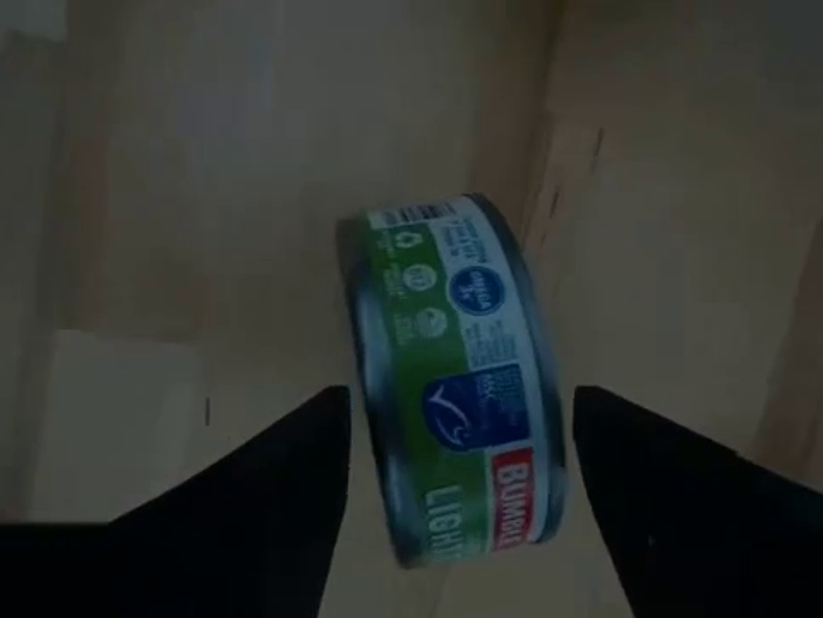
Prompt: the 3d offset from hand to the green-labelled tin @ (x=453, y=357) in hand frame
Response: Left 0.4 centimetres; up 1.4 centimetres; back 0.8 centimetres

